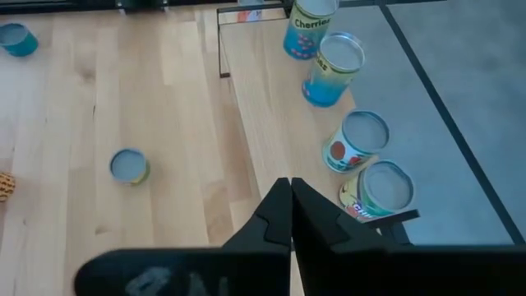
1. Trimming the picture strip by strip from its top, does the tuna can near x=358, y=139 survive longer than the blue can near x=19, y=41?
Yes.
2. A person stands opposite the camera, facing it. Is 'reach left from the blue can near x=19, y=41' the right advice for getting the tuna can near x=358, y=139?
Yes.
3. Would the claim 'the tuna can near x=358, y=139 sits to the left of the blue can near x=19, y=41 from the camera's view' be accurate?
No.
